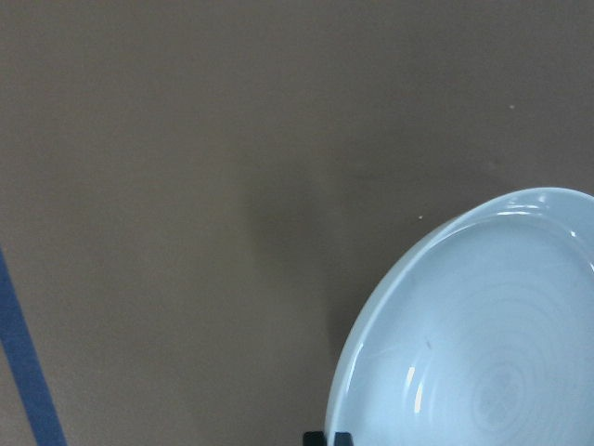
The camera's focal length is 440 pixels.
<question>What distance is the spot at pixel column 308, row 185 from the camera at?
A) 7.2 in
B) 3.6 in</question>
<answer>A) 7.2 in</answer>
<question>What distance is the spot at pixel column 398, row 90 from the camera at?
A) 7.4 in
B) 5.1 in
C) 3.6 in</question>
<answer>A) 7.4 in</answer>
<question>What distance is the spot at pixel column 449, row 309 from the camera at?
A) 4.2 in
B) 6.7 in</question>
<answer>B) 6.7 in</answer>
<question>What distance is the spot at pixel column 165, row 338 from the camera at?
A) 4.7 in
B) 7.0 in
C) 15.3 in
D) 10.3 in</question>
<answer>B) 7.0 in</answer>
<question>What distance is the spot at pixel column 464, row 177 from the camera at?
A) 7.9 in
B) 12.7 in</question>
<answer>A) 7.9 in</answer>
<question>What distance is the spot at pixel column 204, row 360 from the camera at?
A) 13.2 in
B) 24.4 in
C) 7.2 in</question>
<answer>C) 7.2 in</answer>
